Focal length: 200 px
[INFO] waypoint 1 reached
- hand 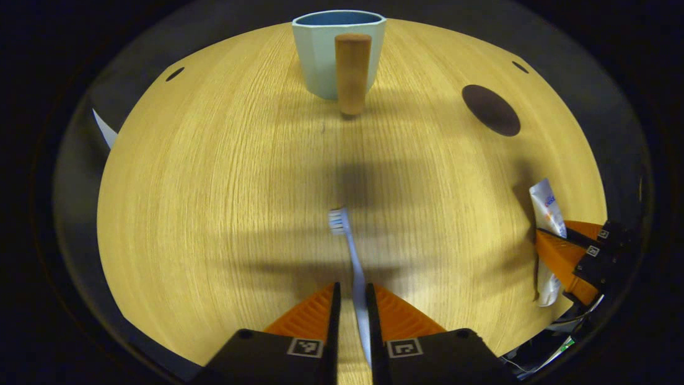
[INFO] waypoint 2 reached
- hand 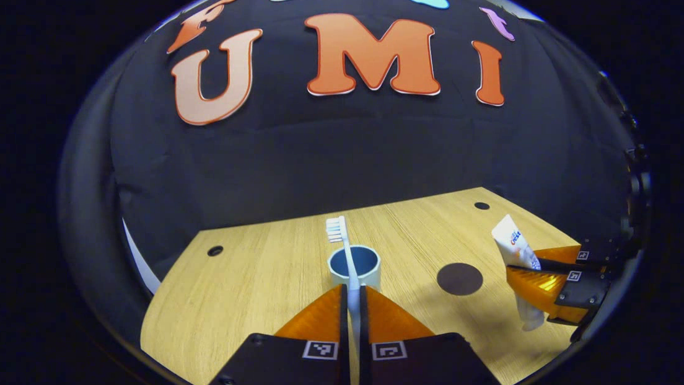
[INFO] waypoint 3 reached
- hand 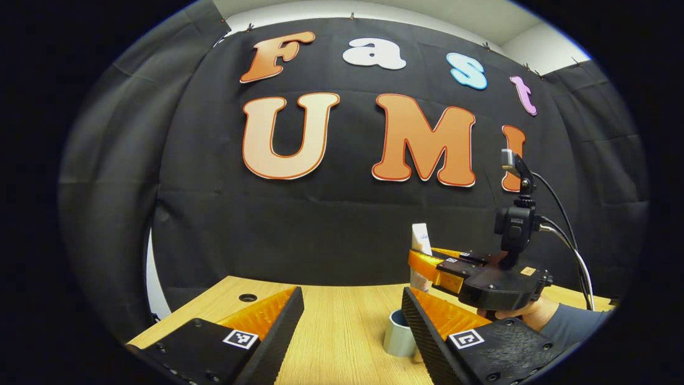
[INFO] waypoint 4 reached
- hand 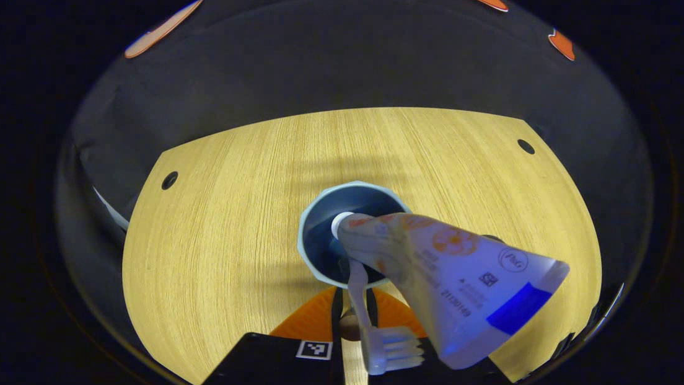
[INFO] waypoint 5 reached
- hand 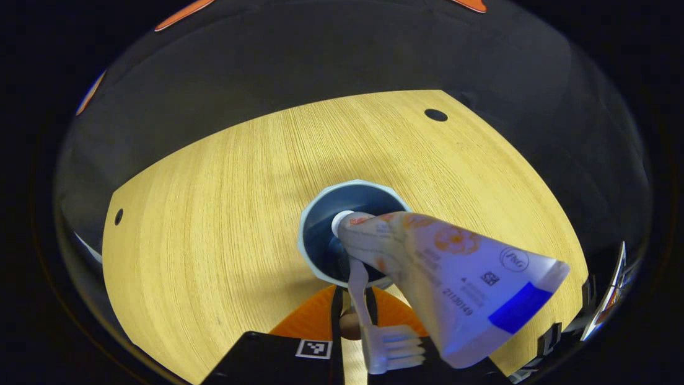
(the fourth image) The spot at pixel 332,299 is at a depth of 11.2 cm.
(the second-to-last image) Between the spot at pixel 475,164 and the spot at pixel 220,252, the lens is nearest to the spot at pixel 220,252.
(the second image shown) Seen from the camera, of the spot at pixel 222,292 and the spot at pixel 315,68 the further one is the spot at pixel 315,68.
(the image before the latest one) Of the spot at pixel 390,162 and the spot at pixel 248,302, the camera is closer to the spot at pixel 248,302.
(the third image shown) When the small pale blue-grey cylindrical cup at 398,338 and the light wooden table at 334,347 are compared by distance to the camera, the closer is the small pale blue-grey cylindrical cup.
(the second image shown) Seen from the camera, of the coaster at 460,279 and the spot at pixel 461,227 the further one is the spot at pixel 461,227.
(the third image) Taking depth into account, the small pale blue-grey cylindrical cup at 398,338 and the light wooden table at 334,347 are 14.3 cm apart.
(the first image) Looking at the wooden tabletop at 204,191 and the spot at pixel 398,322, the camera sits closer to the spot at pixel 398,322.
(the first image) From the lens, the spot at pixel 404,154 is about 16.5 cm away.
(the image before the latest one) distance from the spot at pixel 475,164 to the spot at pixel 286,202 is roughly 36.7 cm
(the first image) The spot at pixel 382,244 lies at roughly 14.9 cm from the camera.
